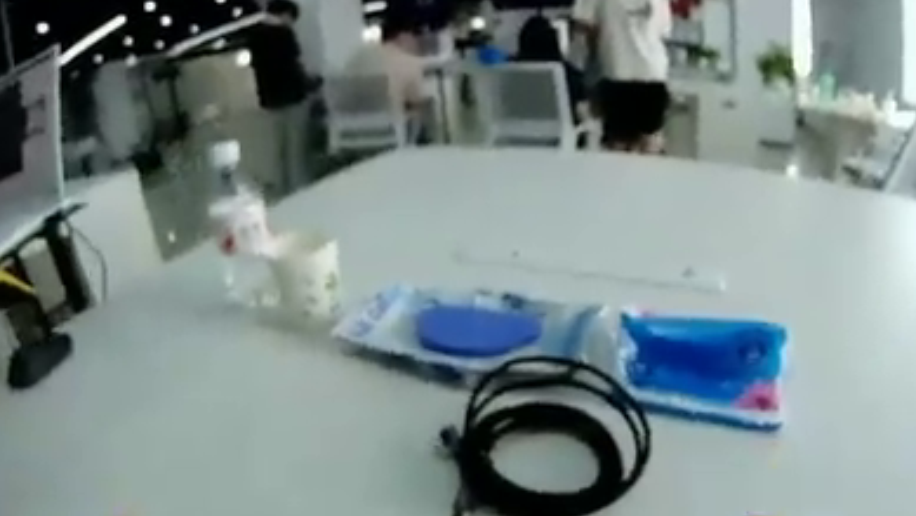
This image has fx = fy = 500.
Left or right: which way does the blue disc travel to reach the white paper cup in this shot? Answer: Left.
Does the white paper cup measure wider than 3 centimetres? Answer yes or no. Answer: Yes.
